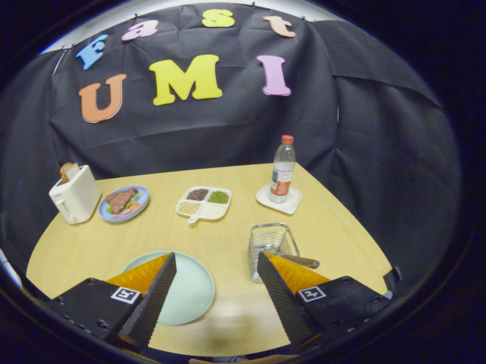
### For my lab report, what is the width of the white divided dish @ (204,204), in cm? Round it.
16 centimeters.

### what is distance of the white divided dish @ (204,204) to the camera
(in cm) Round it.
49 centimeters.

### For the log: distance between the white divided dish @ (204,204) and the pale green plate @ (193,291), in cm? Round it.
30 centimeters.

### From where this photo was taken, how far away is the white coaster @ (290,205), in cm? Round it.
47 centimeters.

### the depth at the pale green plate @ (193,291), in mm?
248 millimeters.

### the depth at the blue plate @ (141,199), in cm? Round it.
52 centimeters.

